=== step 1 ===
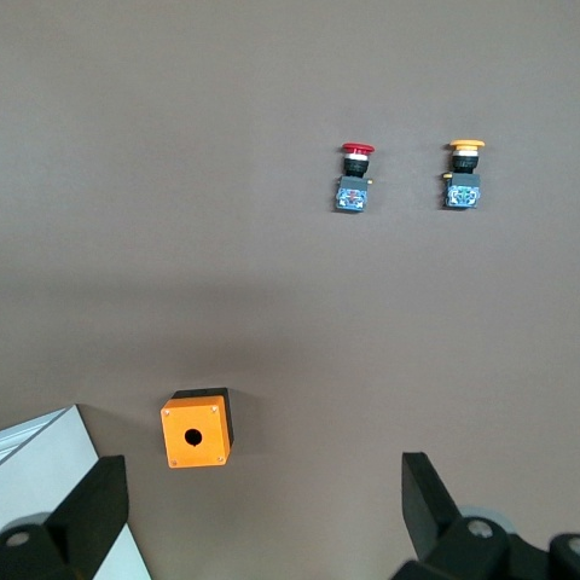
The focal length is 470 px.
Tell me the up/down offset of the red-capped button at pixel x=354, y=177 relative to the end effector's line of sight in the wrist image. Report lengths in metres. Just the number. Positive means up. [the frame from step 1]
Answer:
0.149
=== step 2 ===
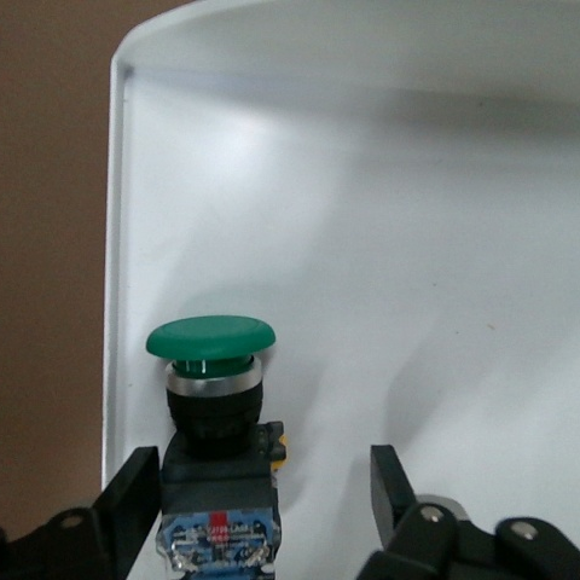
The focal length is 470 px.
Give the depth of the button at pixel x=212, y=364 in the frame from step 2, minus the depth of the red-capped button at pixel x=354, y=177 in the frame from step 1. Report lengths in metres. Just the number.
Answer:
-0.414
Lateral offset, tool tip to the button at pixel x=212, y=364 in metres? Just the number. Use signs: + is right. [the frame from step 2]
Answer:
-0.014
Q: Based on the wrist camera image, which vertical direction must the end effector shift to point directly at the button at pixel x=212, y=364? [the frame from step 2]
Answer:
up
